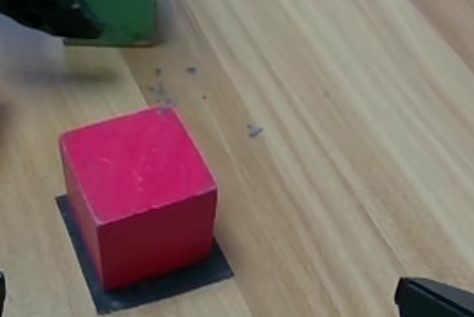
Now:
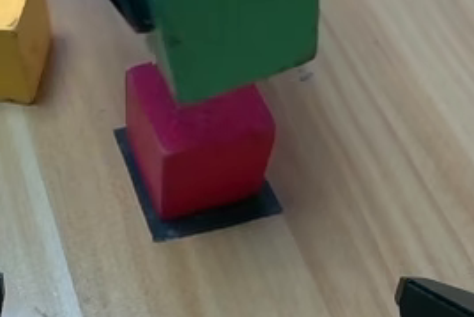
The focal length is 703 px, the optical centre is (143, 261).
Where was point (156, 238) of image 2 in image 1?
[100, 310]
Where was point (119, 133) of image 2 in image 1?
[61, 201]
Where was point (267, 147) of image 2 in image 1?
[210, 211]
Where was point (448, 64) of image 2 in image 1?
[402, 113]
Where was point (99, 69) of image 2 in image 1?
[42, 135]
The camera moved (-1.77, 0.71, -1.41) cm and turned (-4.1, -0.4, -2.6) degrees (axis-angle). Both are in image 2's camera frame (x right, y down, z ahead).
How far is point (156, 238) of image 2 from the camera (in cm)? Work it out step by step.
In image 1: (100, 310)
Lens distortion: small
Without the rotation = (100, 310) rotated by (4.1, 0.4, 2.6) degrees = (104, 258)
Shift in x = 104 − 156 = -52 px
Pixels from centre = 104 − 143 = -39 px
Depth = (focal length × move right − pixels from centre × move ahead) / shift = (703 × (-1.77) − (-39) × (-1.41)) / (-52) = (-1244.31 − 54.99) / (-52) = -1299.3 / (-52) = 25.0 cm
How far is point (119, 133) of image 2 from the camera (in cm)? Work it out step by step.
In image 1: (61, 201)
Lens distortion: small
Without the rotation = (61, 201) rotated by (4.1, 0.4, 2.6) degrees = (69, 146)
Shift in x = 69 − 119 = -50 px
Pixels from centre = 69 − 143 = -74 px
Depth = (focal length × move right − pixels from centre × move ahead) / shift = (703 × (-1.77) − (-74) × (-1.41)) / (-50) = (-1244.31 − 104.34) / (-50) = -1348.65 / (-50) = 27.0 cm
